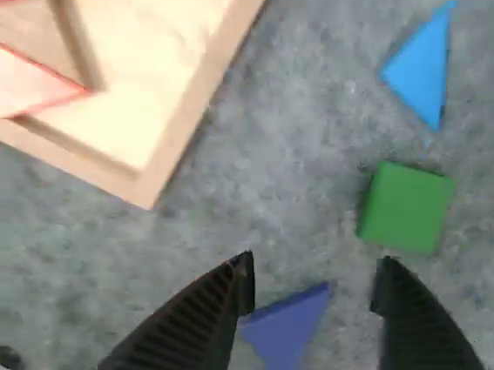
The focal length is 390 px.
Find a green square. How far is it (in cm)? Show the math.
Location: (407, 200)
Endpoints: (395, 247), (416, 170)
Apparent span = sqrt((416 - 395)^2 + (247 - 170)^2) = 80 px
Real span: about 3.6 cm
Depth = focal length * real span / apparent span = 390 * 3.6 / 80 = 17.6 cm
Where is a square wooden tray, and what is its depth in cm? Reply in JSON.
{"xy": [163, 50], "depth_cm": 15.2}
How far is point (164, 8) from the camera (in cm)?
14.7
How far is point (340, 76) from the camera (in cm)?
16.3
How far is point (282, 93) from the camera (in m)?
0.164
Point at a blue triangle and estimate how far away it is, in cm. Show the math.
Location: (415, 72)
Endpoints: (391, 59), (446, 65)
Apparent span = sqrt((446 - 391)^2 + (65 - 59)^2) = 55 px
Real span: about 2.2 cm
Depth = focal length * real span / apparent span = 390 * 2.2 / 55 = 15.6 cm
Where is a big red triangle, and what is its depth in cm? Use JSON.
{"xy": [31, 87], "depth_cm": 14.6}
